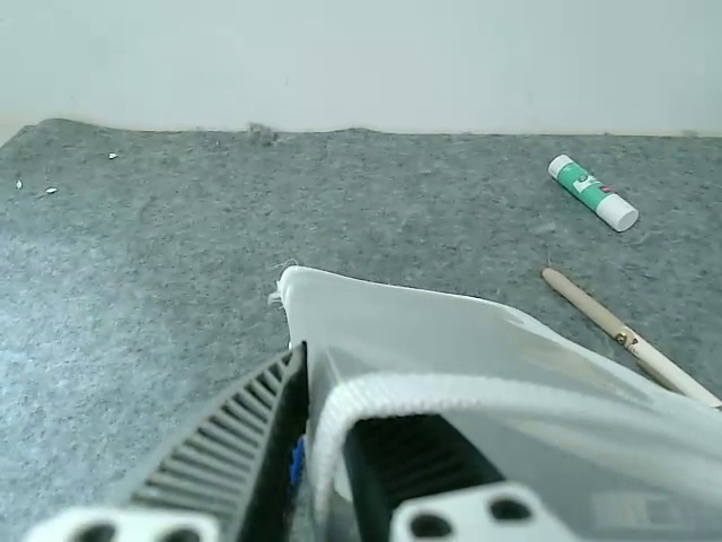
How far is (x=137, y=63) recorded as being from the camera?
49.8 cm

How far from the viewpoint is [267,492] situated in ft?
0.295

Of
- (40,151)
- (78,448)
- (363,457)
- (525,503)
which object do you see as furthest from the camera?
(40,151)

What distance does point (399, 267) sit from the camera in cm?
33.7

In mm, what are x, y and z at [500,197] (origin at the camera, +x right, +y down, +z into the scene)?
(101, -57, 368)

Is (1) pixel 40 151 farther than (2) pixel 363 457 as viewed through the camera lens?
Yes

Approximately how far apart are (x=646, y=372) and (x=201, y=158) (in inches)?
14.48

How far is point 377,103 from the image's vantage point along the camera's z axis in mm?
478

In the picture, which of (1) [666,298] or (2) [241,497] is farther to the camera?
(1) [666,298]

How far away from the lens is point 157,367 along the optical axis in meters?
0.310

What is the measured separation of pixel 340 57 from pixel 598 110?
0.228 m

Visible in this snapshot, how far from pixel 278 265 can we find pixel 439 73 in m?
0.232

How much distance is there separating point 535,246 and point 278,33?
293mm

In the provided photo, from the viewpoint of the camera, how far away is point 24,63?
1.710 feet

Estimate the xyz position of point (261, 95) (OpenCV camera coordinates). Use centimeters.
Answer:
(-9.6, -17.5, 49.6)

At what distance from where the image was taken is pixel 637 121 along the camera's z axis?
1.417 feet

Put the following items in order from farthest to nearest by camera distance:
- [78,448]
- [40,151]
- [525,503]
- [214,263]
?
[40,151]
[214,263]
[78,448]
[525,503]

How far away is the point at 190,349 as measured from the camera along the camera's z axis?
1.033 feet

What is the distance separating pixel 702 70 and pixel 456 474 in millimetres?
455

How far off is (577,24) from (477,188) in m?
0.156

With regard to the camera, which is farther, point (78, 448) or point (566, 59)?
point (566, 59)

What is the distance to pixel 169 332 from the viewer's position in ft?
1.074

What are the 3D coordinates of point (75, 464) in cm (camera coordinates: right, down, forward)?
(-15.3, 10.2, 27.5)
